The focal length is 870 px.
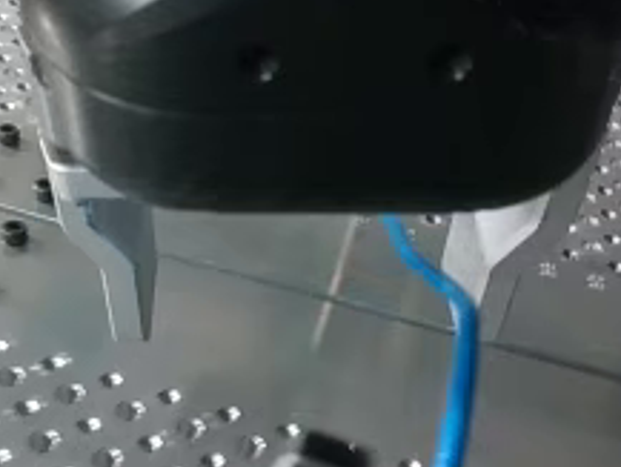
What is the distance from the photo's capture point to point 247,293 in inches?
12.73

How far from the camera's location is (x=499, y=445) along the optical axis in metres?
0.29

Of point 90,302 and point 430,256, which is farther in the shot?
point 430,256

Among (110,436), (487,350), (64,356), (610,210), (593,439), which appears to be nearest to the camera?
(110,436)

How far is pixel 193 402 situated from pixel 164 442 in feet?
0.06

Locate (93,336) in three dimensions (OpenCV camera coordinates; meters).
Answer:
(-0.074, 0.035, 0.290)

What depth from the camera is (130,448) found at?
0.843 ft

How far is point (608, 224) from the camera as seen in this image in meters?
0.41

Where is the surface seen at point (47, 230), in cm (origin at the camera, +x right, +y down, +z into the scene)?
(-10.1, -0.1, 32.8)

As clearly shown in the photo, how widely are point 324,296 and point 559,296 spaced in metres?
0.10

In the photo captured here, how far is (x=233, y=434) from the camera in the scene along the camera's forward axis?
0.27m

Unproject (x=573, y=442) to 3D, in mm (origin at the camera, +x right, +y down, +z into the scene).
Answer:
(88, 70, 300)

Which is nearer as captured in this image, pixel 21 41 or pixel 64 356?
pixel 64 356

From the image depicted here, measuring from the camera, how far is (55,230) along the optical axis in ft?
1.08

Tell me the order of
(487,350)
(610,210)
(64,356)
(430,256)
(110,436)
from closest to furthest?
(110,436)
(64,356)
(487,350)
(430,256)
(610,210)

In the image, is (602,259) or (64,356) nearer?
(64,356)

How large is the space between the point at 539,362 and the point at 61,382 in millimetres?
173

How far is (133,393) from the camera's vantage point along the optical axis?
0.27 metres

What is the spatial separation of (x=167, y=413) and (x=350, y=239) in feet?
0.41

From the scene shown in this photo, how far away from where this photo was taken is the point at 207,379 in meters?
0.28

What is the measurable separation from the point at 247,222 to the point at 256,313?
55mm

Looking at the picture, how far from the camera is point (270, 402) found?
0.932 ft

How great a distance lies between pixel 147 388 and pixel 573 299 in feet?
0.60
